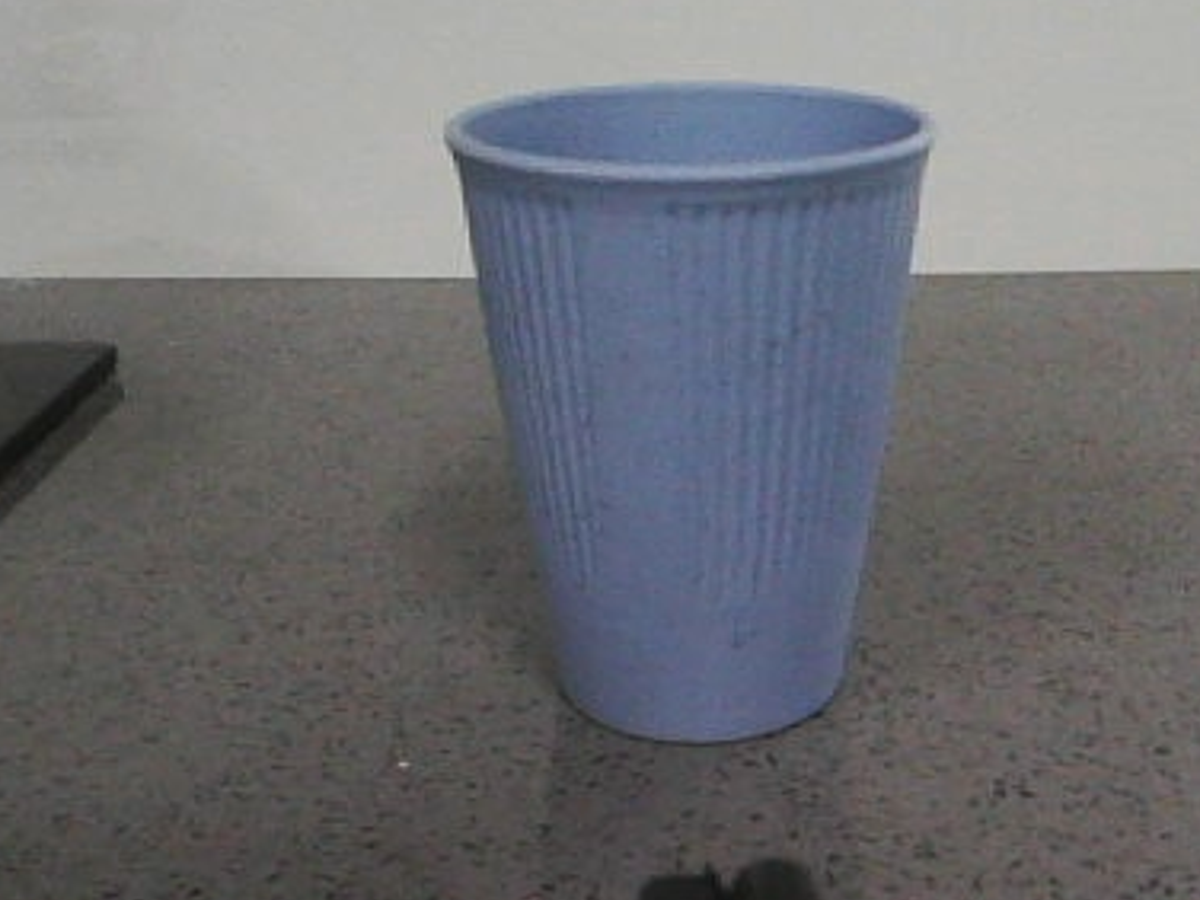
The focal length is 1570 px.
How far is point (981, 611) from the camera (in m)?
0.335
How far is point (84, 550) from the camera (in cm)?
36.2
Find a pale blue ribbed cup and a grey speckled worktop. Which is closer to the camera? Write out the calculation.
Pale blue ribbed cup: at (694, 403), depth: about 24.3 cm
Grey speckled worktop: at (1147, 789), depth: about 27.6 cm
Depths: 24.3 < 27.6
Closer to the camera: pale blue ribbed cup
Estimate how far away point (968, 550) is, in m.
0.364
